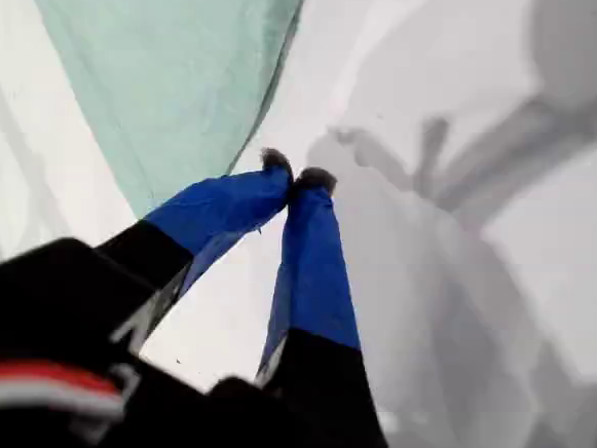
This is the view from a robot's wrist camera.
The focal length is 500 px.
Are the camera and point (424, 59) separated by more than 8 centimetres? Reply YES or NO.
YES
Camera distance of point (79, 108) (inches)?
Roughly 14.2 inches from the viewpoint.
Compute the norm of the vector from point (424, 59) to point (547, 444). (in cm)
Best guess: 13.1 centimetres.
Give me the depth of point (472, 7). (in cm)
15.7 centimetres from the camera.
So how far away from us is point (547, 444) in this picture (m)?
Around 0.162 metres.
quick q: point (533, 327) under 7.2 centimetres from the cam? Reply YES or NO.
NO
